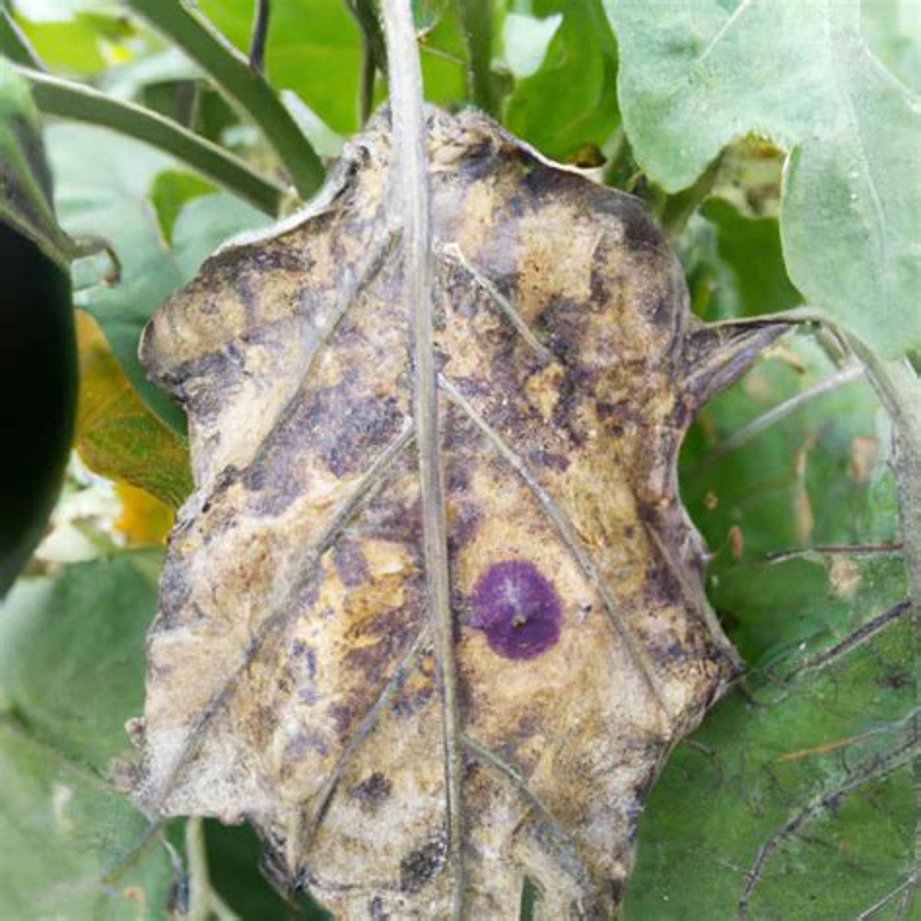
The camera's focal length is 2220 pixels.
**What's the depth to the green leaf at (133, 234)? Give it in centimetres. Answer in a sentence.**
By my estimate, the green leaf at (133, 234) is 49.8cm from the camera.

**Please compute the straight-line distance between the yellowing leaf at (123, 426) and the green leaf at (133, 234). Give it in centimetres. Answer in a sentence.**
distance from the yellowing leaf at (123, 426) to the green leaf at (133, 234) is roughly 4.5cm

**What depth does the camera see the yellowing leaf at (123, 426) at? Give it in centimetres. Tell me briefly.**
The yellowing leaf at (123, 426) is at a depth of 48.6cm.

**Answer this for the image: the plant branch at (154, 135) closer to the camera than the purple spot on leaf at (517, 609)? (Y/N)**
N

